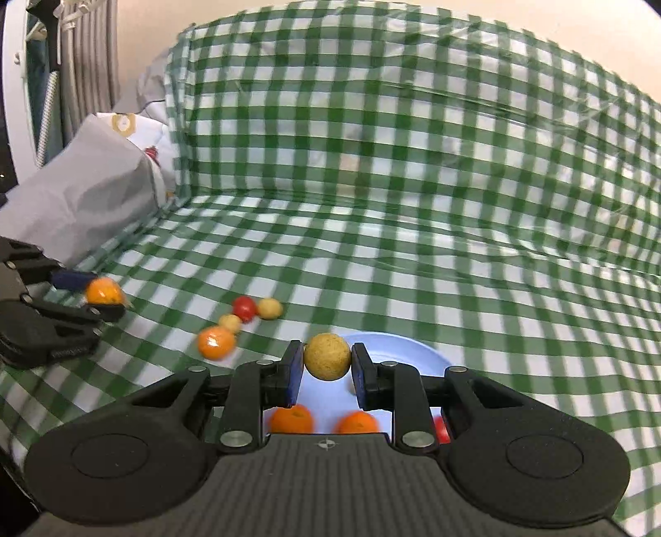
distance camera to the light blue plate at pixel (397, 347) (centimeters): 31.7
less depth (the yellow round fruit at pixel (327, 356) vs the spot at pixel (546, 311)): yellow round fruit at pixel (327, 356)
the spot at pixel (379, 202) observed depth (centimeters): 58.6
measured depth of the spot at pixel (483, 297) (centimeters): 40.1
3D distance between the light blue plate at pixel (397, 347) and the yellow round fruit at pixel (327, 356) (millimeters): 198
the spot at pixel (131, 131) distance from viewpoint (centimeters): 53.6
